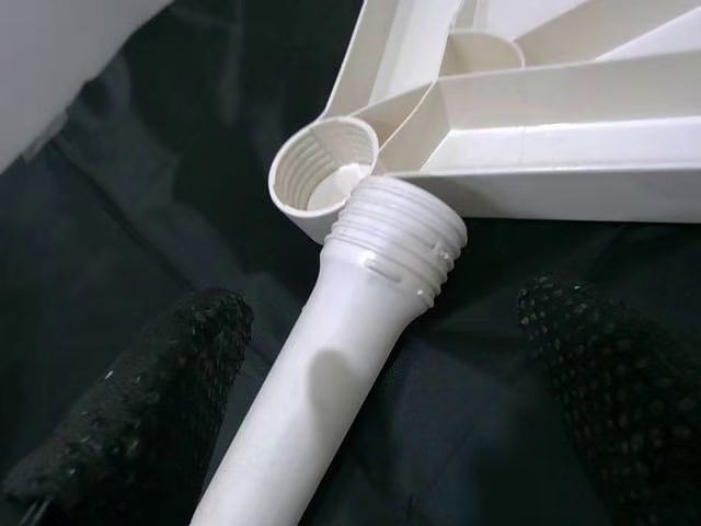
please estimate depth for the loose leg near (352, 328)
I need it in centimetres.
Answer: 18 cm.
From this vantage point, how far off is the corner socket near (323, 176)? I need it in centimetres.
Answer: 26 cm.
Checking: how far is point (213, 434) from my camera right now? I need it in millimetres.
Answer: 79 mm.
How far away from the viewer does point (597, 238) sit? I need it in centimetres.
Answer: 19 cm.
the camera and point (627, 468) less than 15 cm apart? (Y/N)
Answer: Y.
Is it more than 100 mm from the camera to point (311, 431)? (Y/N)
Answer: Y.
